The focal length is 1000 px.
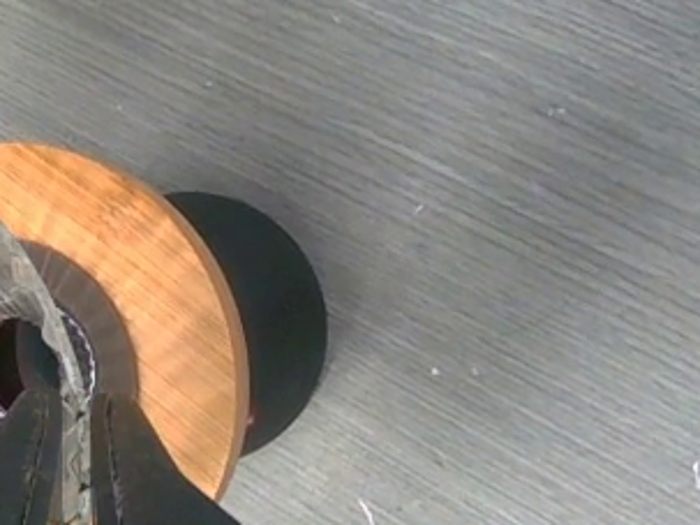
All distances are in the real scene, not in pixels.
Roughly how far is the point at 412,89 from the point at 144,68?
0.090 metres

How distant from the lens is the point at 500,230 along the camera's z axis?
32.7cm

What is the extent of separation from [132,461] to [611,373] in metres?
0.238

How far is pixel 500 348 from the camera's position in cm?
32.7

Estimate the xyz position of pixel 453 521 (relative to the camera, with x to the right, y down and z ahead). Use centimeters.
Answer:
(3.1, 8.2, 33.0)

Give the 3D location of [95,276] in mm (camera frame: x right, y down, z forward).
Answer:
(-50, 3, 194)

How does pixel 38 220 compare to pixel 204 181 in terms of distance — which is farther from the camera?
pixel 204 181

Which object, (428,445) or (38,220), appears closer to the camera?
(38,220)

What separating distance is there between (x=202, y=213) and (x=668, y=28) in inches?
5.75

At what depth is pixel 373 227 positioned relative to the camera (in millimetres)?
332

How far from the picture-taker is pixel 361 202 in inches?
13.09

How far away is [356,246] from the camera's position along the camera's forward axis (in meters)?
0.333

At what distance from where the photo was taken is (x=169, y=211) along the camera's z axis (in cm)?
19.4

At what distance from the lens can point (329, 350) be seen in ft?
1.097

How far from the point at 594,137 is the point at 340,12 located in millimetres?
86

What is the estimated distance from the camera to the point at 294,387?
32.8 centimetres

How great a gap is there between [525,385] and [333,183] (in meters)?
0.085

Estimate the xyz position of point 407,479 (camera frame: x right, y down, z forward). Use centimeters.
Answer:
(1.7, 7.0, 33.2)

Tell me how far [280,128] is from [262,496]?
4.83 inches

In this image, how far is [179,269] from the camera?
192 millimetres
